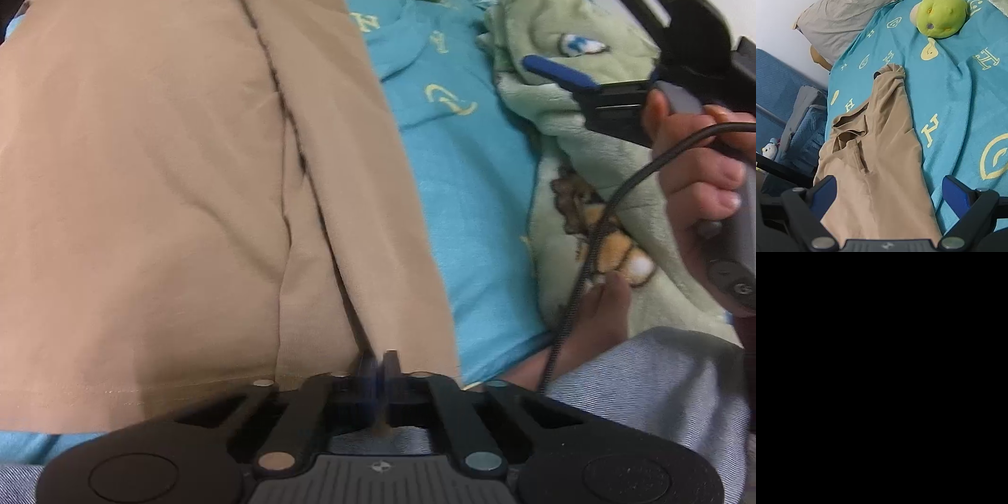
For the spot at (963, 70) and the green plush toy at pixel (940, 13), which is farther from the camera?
The green plush toy at pixel (940, 13), it's more distant.
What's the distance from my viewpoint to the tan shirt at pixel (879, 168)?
About 39.8 cm from the camera.
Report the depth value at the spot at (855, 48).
100.0 cm from the camera.
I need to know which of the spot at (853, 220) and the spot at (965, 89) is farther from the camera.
That's the spot at (853, 220).
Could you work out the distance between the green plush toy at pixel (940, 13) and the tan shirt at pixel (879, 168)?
Somewhere around 35.7 cm.
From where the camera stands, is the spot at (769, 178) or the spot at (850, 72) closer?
That's the spot at (850, 72).
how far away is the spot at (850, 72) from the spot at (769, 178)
Around 88.8 cm, point to point.
